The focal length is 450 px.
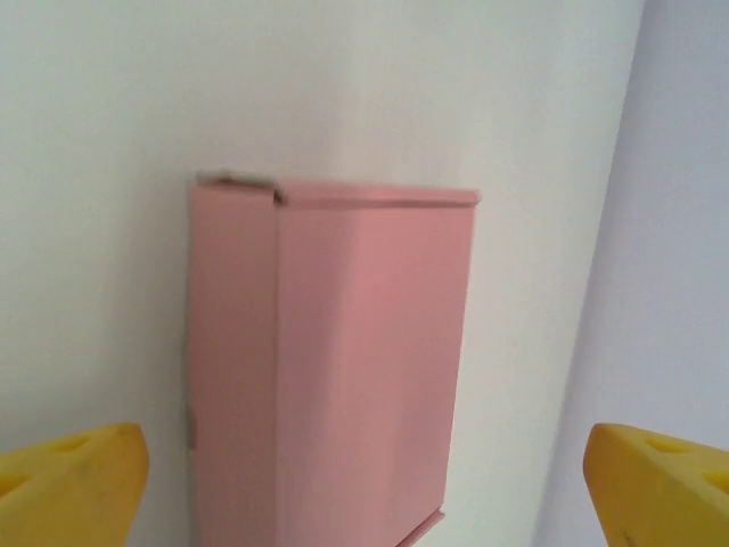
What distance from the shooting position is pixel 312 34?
0.519 feet

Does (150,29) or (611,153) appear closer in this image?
(150,29)

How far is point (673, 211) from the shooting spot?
1.482 feet

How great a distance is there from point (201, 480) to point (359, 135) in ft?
0.462

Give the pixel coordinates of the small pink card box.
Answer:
[354, 342]

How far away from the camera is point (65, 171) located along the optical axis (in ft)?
0.358

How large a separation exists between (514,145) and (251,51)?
199 millimetres

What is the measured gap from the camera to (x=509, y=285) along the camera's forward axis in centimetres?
32.0

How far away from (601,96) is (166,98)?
15.70 inches

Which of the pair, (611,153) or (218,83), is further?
(611,153)

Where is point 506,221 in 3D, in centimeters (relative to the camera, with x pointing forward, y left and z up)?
(29.8, -9.4, 3.4)

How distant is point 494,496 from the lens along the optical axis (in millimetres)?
370

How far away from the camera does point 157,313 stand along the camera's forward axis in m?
0.133

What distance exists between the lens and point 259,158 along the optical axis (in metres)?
0.151

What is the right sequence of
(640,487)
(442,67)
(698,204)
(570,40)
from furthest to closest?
(698,204) → (570,40) → (442,67) → (640,487)

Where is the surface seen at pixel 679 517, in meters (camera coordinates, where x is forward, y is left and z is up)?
(0.068, -0.049, -0.038)

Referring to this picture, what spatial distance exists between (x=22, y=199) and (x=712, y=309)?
1.735 feet

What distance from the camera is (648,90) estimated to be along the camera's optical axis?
47.2 centimetres
